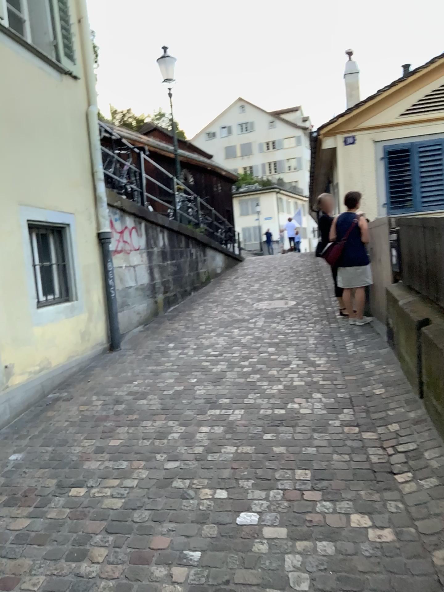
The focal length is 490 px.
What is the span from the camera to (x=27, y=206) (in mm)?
4426

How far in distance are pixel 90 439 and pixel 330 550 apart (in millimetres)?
1893

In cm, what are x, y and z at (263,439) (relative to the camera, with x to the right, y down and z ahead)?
(28, 97, 319)

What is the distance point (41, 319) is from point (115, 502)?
7.68 ft

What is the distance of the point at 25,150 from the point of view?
4.46 meters

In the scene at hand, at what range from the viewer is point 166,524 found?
234 centimetres

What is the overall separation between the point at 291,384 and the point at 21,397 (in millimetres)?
2277

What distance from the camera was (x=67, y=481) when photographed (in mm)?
2832

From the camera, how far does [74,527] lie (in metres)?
2.37

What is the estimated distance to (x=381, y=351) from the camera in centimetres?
478

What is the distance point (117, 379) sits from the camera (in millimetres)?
4730

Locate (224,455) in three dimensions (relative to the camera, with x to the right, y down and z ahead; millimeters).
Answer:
(20, 1014, 2998)

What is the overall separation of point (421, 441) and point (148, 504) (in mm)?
1591

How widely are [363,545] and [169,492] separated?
1.03m

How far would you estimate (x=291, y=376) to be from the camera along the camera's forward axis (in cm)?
439

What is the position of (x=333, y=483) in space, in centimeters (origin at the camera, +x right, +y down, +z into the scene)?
(59, 102, 259)

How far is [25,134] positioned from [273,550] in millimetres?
4022

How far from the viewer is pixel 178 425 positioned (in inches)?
138
